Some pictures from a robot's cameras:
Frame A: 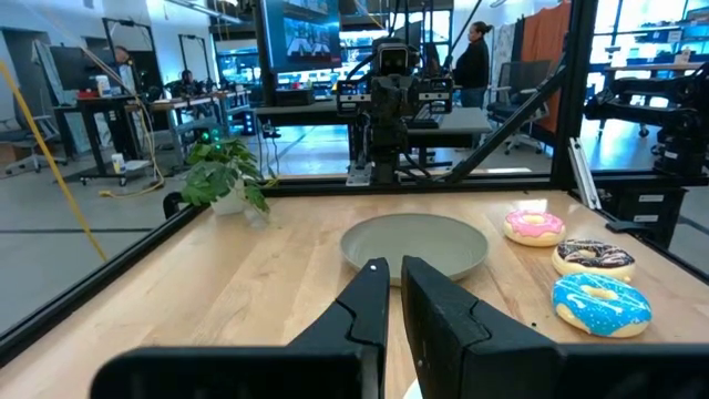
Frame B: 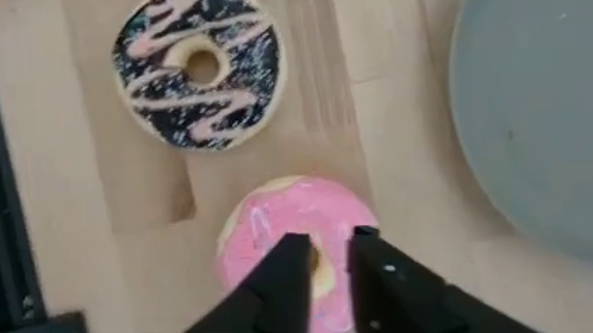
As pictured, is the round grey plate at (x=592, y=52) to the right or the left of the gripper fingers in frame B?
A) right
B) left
A
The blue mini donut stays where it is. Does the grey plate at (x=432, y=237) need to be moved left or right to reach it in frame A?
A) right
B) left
A
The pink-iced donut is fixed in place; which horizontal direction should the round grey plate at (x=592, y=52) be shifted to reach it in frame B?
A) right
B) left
B
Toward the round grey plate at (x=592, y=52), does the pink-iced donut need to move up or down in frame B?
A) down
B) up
B
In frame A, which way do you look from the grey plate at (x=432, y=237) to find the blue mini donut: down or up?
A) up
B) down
B
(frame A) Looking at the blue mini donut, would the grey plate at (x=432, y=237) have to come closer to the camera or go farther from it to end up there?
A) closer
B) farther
A
